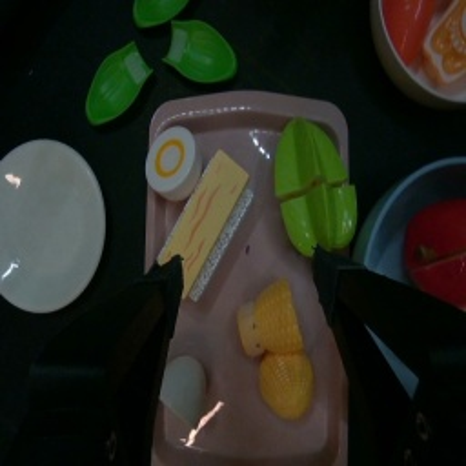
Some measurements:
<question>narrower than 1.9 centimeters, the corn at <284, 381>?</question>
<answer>no</answer>
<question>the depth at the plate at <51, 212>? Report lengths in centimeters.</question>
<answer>23.4 centimeters</answer>
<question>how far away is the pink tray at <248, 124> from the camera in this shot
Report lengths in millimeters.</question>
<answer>232 millimeters</answer>
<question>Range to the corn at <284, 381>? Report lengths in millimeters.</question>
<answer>197 millimeters</answer>
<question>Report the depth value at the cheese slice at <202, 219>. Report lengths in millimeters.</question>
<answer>201 millimeters</answer>
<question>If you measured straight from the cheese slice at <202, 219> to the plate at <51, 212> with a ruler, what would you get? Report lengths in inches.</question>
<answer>5.2 inches</answer>
